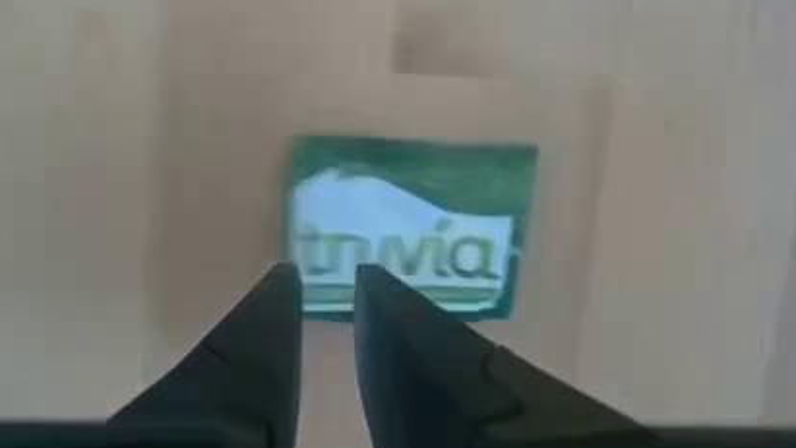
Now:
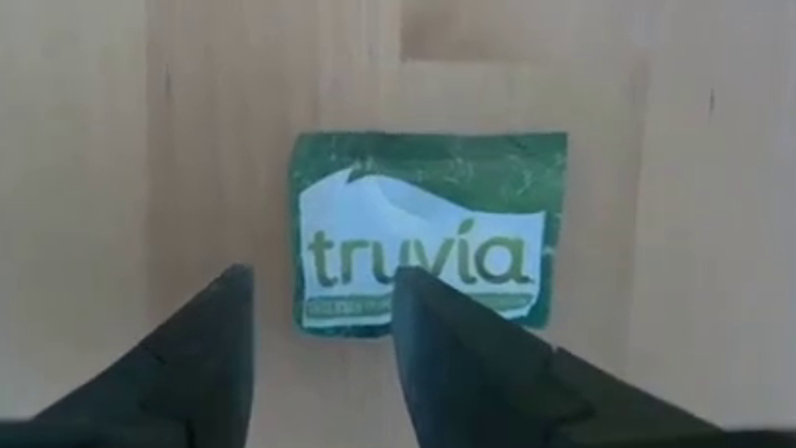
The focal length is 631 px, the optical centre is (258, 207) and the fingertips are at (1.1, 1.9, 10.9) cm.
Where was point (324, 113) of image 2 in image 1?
[321, 117]
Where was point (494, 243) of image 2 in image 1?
[467, 242]
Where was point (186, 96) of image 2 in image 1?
[194, 96]
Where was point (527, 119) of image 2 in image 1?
[503, 131]
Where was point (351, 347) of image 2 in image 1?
[335, 330]
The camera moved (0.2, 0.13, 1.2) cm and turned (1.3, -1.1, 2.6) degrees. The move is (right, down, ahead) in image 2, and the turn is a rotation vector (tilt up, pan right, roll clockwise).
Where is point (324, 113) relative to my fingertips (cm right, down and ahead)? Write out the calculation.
Match in image 1: (321, 117)
Lens distortion: small
Corrected for the turn = (321, 117) rotated by (-1.3, 1.1, -2.6) degrees = (329, 128)
Shift in y = 128 - 113 = 15 px
Pixels from centre = 128 - 207 = -79 px
Depth = (focal length * move down - pixels from centre * move ahead) / shift = (631 * 0.13 - (-79) * 1.2) / 15 = (82.03 - (-94.8)) / 15 = 176.83 / 15 = 11.8 cm
Right of the camera = (x - centre x) * depth / focal length = (324 - 258) * 11.8 / 631 = 1.2 cm
Down from the camera = (y - centre y) * depth / focal length = (113 - 207) * 11.8 / 631 = -1.8 cm
From the fingertips = (right, down, depth) - fingertips = (1.2, -1.8, 11.8) - (1.1, 1.9, 10.9) = (0.1, -3.7, 0.9) cm
Between the fingers? no
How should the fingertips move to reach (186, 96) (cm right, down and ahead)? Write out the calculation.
Match in image 1: (194, 96)
Lens distortion: small
Corrected for the turn = (194, 96) rotated by (-1.3, 1.1, -2.6) degrees = (202, 114)
Shift in y = 114 - 96 = 18 px
Pixels from centre = 114 - 207 = -93 px
Depth = (focal length * move down - pixels from centre * move ahead) / shift = (631 * 0.13 - (-93) * 1.2) / 18 = (82.03 - (-111.6)) / 18 = 193.63 / 18 = 10.8 cm
Right of the camera = (x - centre x) * depth / focal length = (186 - 258) * 10.8 / 631 = -1.2 cm
Down from the camera = (y - centre y) * depth / focal length = (96 - 207) * 10.8 / 631 = -1.9 cm
From the fingertips = (right, down, depth) - fingertips = (-1.2, -1.9, 10.8) - (1.1, 1.9, 10.9) = (-2.3, -3.8, -0.1) cm
Between the fingers? no
